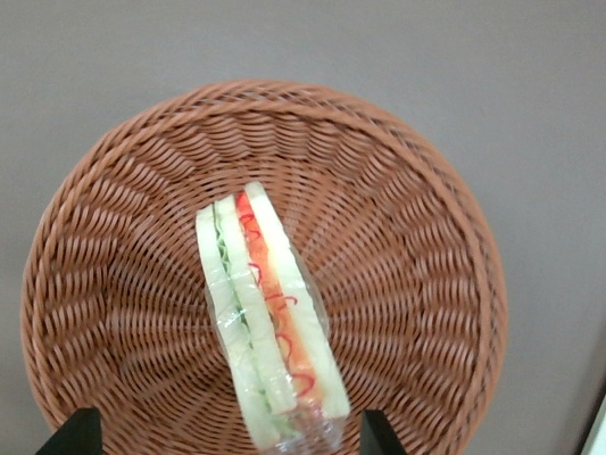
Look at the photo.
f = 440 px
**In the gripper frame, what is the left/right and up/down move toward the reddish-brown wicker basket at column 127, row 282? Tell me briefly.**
Move the gripper 8.2 centimetres left and 2.4 centimetres up.

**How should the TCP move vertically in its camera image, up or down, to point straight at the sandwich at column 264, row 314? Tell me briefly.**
Up, in the image.

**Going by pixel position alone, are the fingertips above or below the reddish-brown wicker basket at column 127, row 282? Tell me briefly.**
The fingertips appear below the reddish-brown wicker basket at column 127, row 282 in the image.

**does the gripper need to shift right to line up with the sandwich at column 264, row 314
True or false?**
true

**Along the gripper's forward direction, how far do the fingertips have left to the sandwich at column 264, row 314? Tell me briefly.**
Still 5.6 centimetres.

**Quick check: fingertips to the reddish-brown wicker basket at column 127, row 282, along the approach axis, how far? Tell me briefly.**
14.4 centimetres in the pointing direction.

